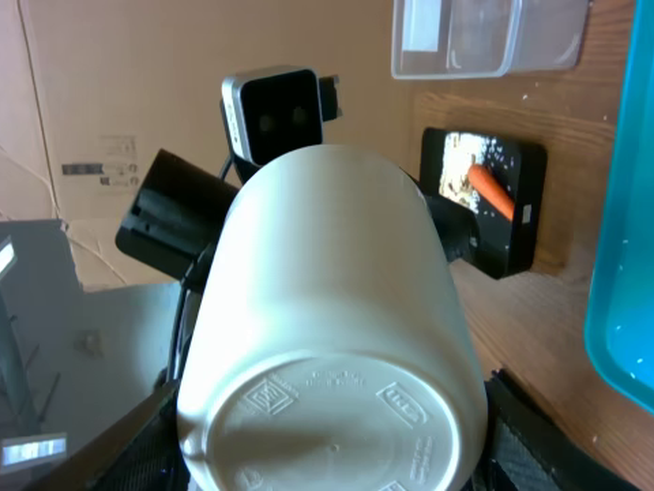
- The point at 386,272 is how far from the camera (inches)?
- About 3.3 inches.
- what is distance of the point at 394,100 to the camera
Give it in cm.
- About 88.5 centimeters.
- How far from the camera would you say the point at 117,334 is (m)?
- About 3.941 meters.
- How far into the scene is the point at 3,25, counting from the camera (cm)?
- About 69.7 centimeters.
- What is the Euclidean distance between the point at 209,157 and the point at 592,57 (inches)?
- About 24.5 inches.
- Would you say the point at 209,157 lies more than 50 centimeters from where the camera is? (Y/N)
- Y.
